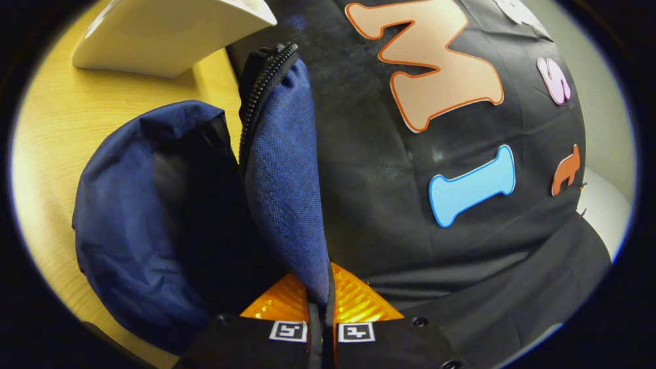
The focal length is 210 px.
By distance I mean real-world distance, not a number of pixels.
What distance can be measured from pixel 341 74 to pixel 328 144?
0.191m

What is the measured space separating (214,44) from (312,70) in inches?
10.55

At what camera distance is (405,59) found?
37.4 cm

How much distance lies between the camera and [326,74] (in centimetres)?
42.3

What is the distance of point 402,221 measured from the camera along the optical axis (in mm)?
523

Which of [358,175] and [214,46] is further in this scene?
[358,175]

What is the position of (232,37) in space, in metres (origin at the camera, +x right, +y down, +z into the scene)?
(-0.137, -0.236, 0.204)

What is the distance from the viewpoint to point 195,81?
29.4cm

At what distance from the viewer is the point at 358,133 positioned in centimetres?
46.1

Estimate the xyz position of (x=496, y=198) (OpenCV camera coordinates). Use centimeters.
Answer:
(50.4, 5.7, 47.6)

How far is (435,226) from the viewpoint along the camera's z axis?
52.2 cm

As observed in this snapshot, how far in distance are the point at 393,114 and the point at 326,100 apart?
0.513ft

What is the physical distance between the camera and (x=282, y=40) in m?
0.406

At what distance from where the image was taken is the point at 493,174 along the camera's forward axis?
1.471ft

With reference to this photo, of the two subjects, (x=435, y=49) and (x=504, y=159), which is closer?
(x=435, y=49)

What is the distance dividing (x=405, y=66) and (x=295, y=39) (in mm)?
281

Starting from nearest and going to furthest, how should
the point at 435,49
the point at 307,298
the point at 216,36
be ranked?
1. the point at 307,298
2. the point at 216,36
3. the point at 435,49
